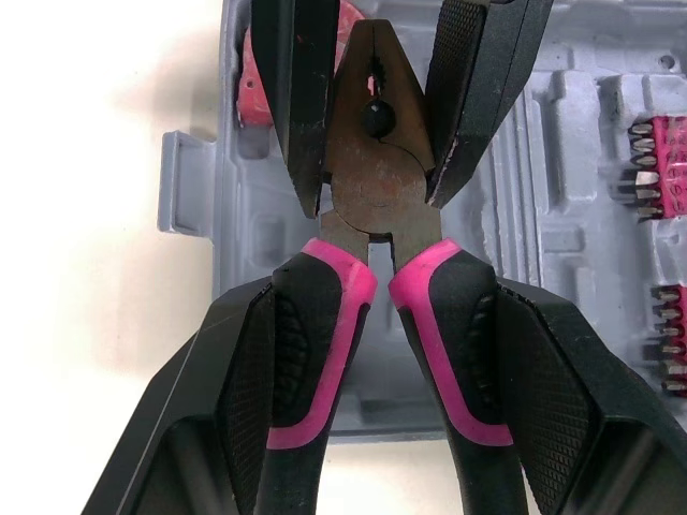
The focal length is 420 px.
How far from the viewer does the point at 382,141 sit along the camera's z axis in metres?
0.094

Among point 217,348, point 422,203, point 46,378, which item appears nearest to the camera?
point 217,348

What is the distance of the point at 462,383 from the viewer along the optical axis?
8.0 centimetres

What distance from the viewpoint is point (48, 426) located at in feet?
0.556

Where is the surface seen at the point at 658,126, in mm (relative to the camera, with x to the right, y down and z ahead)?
(143, -59, 191)

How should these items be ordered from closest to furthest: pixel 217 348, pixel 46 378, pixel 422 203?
1. pixel 217 348
2. pixel 422 203
3. pixel 46 378

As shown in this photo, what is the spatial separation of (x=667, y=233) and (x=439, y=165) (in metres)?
0.153

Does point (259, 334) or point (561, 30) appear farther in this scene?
point (561, 30)

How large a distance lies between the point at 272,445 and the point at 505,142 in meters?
0.160

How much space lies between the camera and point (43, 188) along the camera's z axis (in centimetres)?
18.4

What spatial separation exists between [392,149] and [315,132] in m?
0.019

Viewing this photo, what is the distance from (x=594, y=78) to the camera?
0.201m

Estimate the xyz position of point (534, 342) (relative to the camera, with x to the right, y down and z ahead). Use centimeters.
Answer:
(3.3, 1.5, 7.4)

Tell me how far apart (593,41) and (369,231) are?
7.36 inches

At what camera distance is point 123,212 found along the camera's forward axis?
18.4 centimetres

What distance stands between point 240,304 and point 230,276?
0.093 m

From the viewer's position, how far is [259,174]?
18.2 cm

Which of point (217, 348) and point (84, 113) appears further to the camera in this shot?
point (84, 113)

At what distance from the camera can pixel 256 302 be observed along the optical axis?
0.084m

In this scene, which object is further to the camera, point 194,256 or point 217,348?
point 194,256

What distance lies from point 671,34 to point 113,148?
27.0cm

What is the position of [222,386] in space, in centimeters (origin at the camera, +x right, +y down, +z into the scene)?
(-1.8, 1.9, 6.1)

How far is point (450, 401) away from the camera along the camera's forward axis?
0.262 ft
